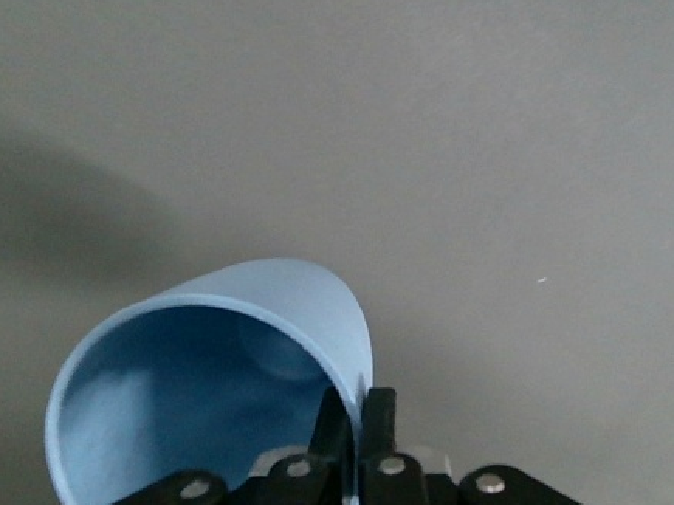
is the cup at column 209, row 378 more distant from the lens than the point at column 107, row 20
Write 1 for yes and 0 for no.

0

is the point at column 337, row 298 more distant from the lens than the point at column 226, row 151
Write 1 for yes and 0 for no.

0

is the point at column 182, row 499 more distant from the lens than the point at column 569, row 192
Write 1 for yes and 0 for no.

0

is the point at column 521, row 171 more distant from the lens than the point at column 265, row 301
Write 1 for yes and 0 for no.

1

Length of the straight line joining the cup at column 209, row 378 and the point at column 265, row 301?

3.0 inches

